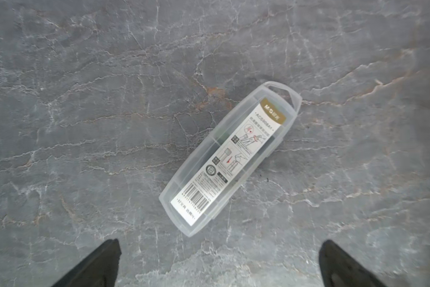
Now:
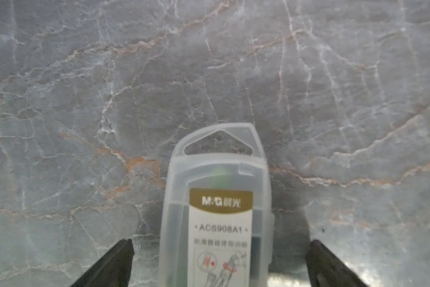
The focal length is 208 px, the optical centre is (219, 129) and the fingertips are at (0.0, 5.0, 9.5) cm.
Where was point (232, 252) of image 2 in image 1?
[261, 134]
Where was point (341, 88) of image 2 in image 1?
[314, 58]
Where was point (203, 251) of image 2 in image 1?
[250, 124]
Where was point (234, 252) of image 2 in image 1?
[261, 134]
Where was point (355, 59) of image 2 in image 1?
[320, 46]
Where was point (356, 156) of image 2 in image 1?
[323, 90]
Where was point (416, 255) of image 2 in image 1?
[356, 142]
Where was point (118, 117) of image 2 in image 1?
[204, 67]
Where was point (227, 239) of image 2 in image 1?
[263, 127]
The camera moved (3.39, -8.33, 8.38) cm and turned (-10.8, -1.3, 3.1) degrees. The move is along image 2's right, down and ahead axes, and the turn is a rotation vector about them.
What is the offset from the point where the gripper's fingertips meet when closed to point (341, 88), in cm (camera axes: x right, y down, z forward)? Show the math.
Same point in image 1: (314, 58)
Lens distortion: small, but non-square pixels can throw off triangulation
Estimated depth: about 9.0 cm
Right of the camera = (x - centre x) * depth / focal length = (341 - 219) * 9.0 / 208 = 5.3 cm
Down from the camera = (y - centre y) * depth / focal length = (88 - 129) * 9.0 / 208 = -1.8 cm
Offset = (right, down, depth) - fingertips = (5.3, -1.8, 9.0) - (0.0, 5.0, 9.5) = (5.3, -6.8, -0.5) cm
Between the fingers? no
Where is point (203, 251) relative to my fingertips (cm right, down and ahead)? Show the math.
Same point in image 1: (250, 124)
Lens distortion: small
Corrected for the turn = (250, 124) rotated by (10.8, 1.3, -3.1) degrees = (254, 82)
Parallax in y = 82 - 251 = -169 px
Pixels from centre = 82 - 129 = -47 px
Depth = (focal length * move down - pixels from centre * move ahead) / parallax = (208 * (-8.33) - (-47) * 8.38) / (-169) = (-1732.64 - (-393.86)) / (-169) = -1338.78 / (-169) = 7.9 cm
Right of the camera: about -0.6 cm
Down from the camera: about 4.4 cm
Offset = (right, down, depth) - fingertips = (-0.6, 4.4, 7.9) - (0.0, 5.0, 9.5) = (-0.6, -0.6, -1.6) cm
Between the fingers? maybe
